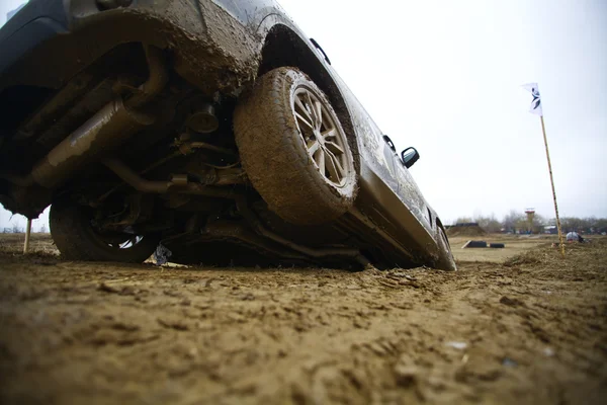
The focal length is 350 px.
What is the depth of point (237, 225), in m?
1.895
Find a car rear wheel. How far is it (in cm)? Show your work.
Pixel: (294, 149)
Edge pixels: (264, 76), (325, 222)
Size in pixels = √((325 − 264)² + (222 − 76)²) = 158 px
Actual size ≈ 65.8 cm
Depth = focal length × actual size ÷ size in pixels = 350 × 65.8 ÷ 158 = 145.8 cm
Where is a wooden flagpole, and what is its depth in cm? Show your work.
Pixel: (553, 191)
Edge pixels: (542, 114), (564, 256)
Size in pixels = √((564 − 542)² + (256 − 114)²) = 144 px
Actual size ≈ 166.2 cm
Depth = focal length × actual size ÷ size in pixels = 350 × 166.2 ÷ 144 = 404.0 cm
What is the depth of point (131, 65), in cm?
135.2
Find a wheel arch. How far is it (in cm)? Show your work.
Pixel: (313, 67)
Edge pixels: (270, 28), (359, 171)
Size in pixels = √((359 − 270)² + (171 − 28)²) = 168 px
Actual size ≈ 84.0 cm
Depth = focal length × actual size ÷ size in pixels = 350 × 84.0 ÷ 168 = 175.0 cm
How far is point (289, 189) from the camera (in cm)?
144.6
